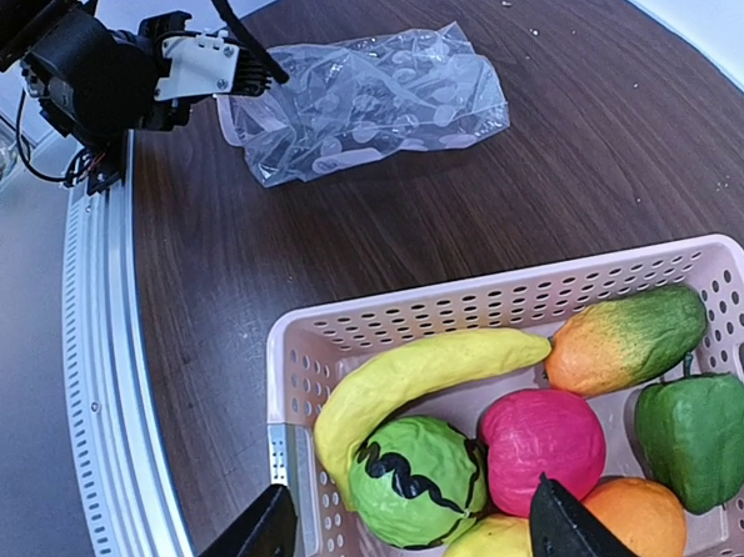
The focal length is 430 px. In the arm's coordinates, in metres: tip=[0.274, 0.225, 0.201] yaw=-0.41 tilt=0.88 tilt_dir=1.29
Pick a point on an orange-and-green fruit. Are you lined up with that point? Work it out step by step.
Orange-and-green fruit: at (620, 344)
Going straight down, the gripper lands at: (449, 488)
Gap right in the image ~ 0.104 m
Gap up in the image ~ 0.072 m
Image right, in the arm's axes = (cos(yaw), sin(yaw)) = (cos(-0.41), sin(-0.41)) = (0.917, -0.399)
Image up, in the arm's axes = (-sin(yaw), cos(yaw)) = (0.399, 0.917)
Move = gap right * image right + gap up * image up = 0.104 * (0.917, -0.399) + 0.072 * (0.399, 0.917) = (0.124, 0.025) m
New position = tip + move = (0.274, 0.225) + (0.124, 0.025) = (0.398, 0.250) m
Length of the move = sqrt(0.124**2 + 0.025**2) = 0.126 m
Lined up (within 0.02 m)? 0.126 >= 0.02, so no
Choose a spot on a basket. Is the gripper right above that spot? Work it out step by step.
Basket: at (343, 550)
Going straight down, the gripper lands at: (449, 488)
Gap right in the image ~ -0.070 m
Gap up in the image ~ -0.042 m
Image right, in the arm's axes = (cos(yaw), sin(yaw)) = (cos(-0.41), sin(-0.41)) = (0.917, -0.399)
Image up, in the arm's axes = (-sin(yaw), cos(yaw)) = (0.399, 0.917)
Move = gap right * image right + gap up * image up = -0.070 * (0.917, -0.399) + (-0.042) * (0.399, 0.917) = (-0.081, -0.011) m
New position = tip + move = (0.274, 0.225) + (-0.081, -0.011) = (0.193, 0.214) m
Length of the move = sqrt((-0.081)**2 + (-0.011)**2) = 0.082 m
Lined up (within 0.02 m)? 0.082 >= 0.02, so no
